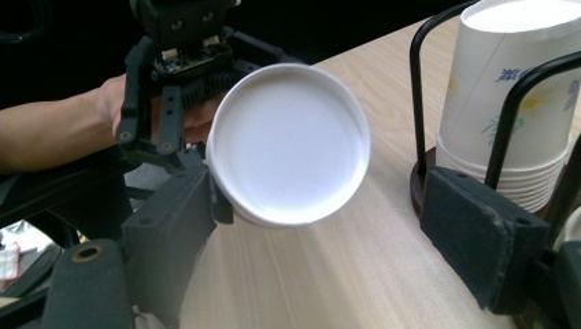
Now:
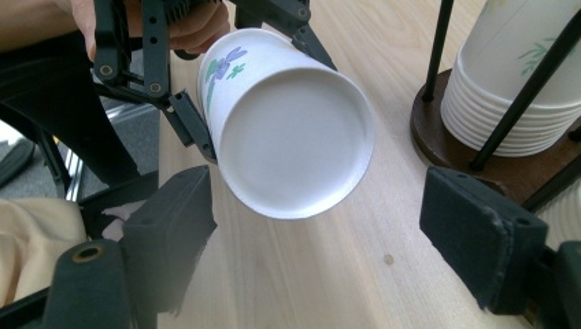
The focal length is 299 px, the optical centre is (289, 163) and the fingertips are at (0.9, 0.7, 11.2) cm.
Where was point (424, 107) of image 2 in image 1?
[420, 180]
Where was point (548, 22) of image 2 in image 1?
[492, 104]
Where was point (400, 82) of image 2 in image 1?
[397, 161]
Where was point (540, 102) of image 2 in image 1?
[513, 165]
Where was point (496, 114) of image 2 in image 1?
[480, 180]
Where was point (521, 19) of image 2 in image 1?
[473, 103]
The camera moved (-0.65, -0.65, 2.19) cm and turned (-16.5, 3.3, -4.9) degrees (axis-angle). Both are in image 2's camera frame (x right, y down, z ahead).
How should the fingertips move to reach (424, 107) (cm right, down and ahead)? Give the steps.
In image 1: (420, 180)
Lens distortion: small
Corrected for the turn = (420, 180) rotated by (16.5, -3.3, 4.9) degrees = (404, 104)
Disparity in x = 404 - 424 = -20 px
Pixels from centre = 404 - 289 = 115 px
Depth = (focal length * move right - pixels from centre * move ahead) / disparity = (299 * (-0.65) - 115 * 2.19) / (-20) = (-194.35 - 251.85) / (-20) = -446.2 / (-20) = 22.3 cm
Right of the camera = (x - centre x) * depth / focal length = (424 - 289) * 22.3 / 299 = 10.1 cm
Down from the camera = (y - centre y) * depth / focal length = (107 - 163) * 22.3 / 299 = -4.2 cm
Offset = (right, down, depth) - fingertips = (10.1, -4.2, 22.3) - (0.9, 0.7, 11.2) = (9.2, -4.9, 11.1) cm
Between the fingers? no
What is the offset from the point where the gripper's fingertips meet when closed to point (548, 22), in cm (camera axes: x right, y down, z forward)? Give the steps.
In image 1: (492, 104)
Lens distortion: small
Corrected for the turn = (492, 104) rotated by (16.5, -3.3, 4.9) degrees = (494, 30)
Disparity in x = 494 - 548 = -54 px
Pixels from centre = 494 - 289 = 205 px
Depth = (focal length * move right - pixels from centre * move ahead) / disparity = (299 * (-0.65) - 205 * 2.19) / (-54) = (-194.35 - 448.95) / (-54) = -643.3 / (-54) = 11.9 cm
Right of the camera = (x - centre x) * depth / focal length = (548 - 289) * 11.9 / 299 = 10.3 cm
Down from the camera = (y - centre y) * depth / focal length = (22 - 163) * 11.9 / 299 = -5.6 cm
Offset = (right, down, depth) - fingertips = (10.3, -5.6, 11.9) - (0.9, 0.7, 11.2) = (9.4, -6.3, 0.7) cm
Between the fingers? no
